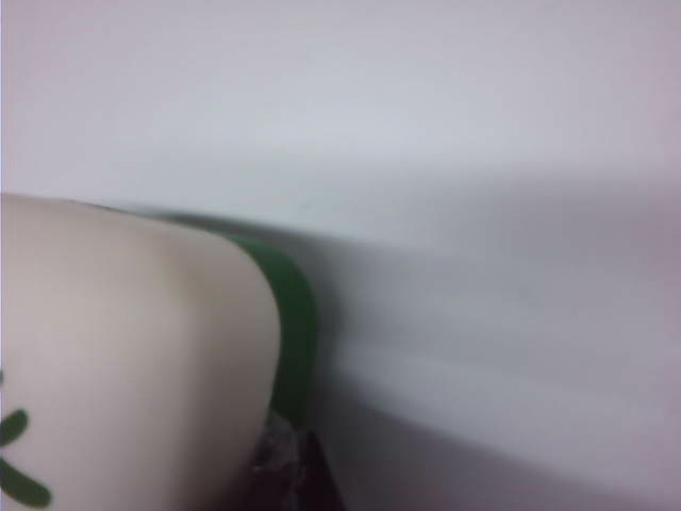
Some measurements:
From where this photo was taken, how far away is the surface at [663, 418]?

10 centimeters.

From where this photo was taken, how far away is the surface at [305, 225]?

14 centimeters.

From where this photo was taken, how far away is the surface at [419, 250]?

12 centimeters.

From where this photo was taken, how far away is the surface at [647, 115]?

11 centimeters.

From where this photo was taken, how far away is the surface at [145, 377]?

8 centimeters.

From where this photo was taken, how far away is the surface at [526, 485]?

11 centimeters.

